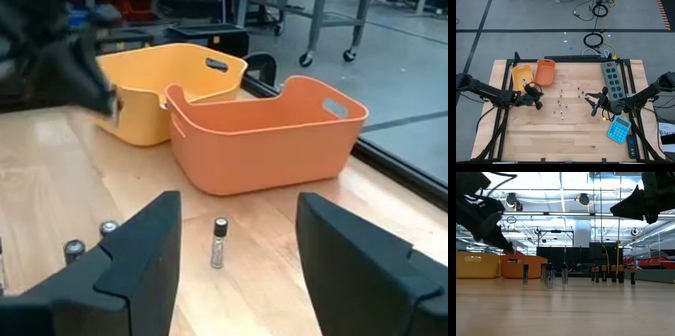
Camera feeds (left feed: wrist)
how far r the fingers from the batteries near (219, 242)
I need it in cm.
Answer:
24.1
